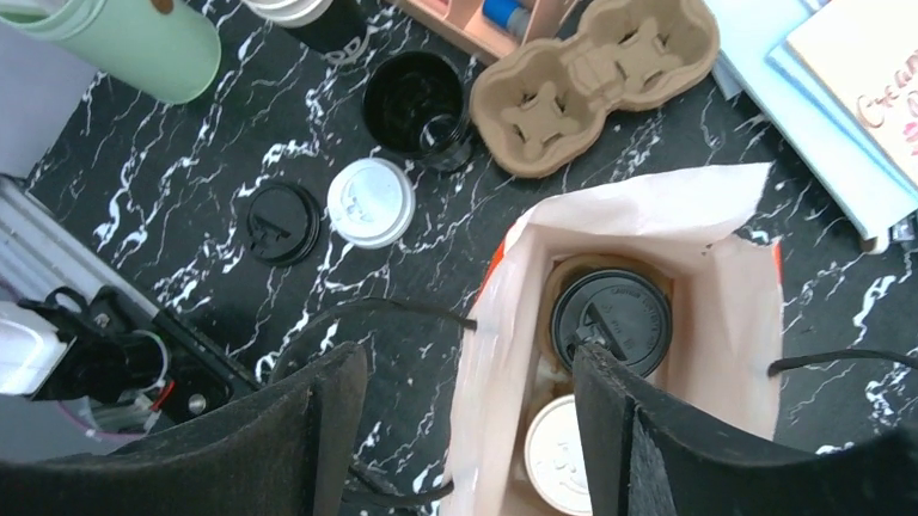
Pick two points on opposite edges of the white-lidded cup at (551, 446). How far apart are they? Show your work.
Physical span ≈ 7.8 cm
Edge pixels: (545, 405), (562, 512)
Apparent span = √((562 - 545)² + (512 - 405)²) = 108 px
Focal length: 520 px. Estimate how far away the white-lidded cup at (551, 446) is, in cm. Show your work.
Distance from the camera = focal length × physical span / apparent span = 520 × 7.8 / 108 = 37.6 cm
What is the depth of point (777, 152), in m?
0.467
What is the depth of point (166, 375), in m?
0.539
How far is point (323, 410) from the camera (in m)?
0.111
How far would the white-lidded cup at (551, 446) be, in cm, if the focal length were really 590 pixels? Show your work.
Distance from the camera = focal length × physical span / apparent span = 590 × 7.8 / 108 = 42.6 cm
